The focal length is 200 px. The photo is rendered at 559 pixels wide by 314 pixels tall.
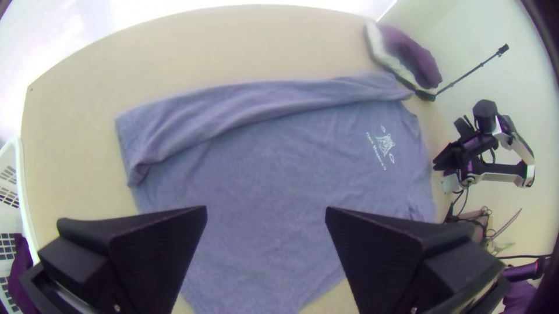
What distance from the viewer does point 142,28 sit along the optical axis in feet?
0.934

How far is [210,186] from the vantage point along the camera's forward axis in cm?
24.7

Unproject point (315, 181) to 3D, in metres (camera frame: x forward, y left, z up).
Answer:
(0.295, -0.075, -0.031)

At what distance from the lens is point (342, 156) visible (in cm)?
32.4

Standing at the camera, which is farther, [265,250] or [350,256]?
[265,250]

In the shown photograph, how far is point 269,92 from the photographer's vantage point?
300 mm

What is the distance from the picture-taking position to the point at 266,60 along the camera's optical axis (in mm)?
340

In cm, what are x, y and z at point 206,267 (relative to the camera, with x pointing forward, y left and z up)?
(21.6, 7.3, -13.2)

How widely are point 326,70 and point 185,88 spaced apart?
0.287 metres

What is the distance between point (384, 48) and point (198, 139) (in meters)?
0.547

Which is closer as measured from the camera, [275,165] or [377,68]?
[275,165]

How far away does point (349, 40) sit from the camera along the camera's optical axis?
1.531ft

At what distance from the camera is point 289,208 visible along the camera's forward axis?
271 mm

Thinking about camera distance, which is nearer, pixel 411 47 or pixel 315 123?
pixel 315 123

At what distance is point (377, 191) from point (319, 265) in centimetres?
17.4

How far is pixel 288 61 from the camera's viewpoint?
0.356 m

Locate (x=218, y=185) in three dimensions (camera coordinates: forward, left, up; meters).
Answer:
(0.250, 0.060, -0.032)

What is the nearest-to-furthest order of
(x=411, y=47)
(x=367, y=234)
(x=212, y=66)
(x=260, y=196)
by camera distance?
(x=367, y=234) → (x=260, y=196) → (x=212, y=66) → (x=411, y=47)

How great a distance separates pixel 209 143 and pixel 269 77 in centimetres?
16.5

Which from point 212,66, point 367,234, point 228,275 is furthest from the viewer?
point 212,66

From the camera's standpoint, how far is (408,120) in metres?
0.427

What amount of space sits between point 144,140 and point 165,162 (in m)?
0.040

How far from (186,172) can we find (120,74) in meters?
0.214
